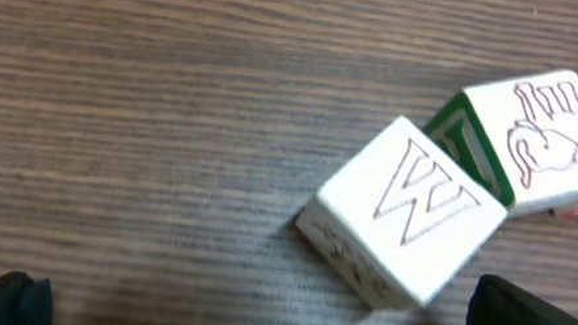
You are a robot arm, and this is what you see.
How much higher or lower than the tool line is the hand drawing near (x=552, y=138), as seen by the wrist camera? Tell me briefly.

32 mm up in the tool frame.

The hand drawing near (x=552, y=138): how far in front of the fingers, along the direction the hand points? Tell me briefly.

Approx. 18 mm.

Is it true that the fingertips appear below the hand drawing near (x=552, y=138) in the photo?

Yes.

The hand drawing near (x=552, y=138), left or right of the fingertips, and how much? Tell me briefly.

Around 71 mm right.

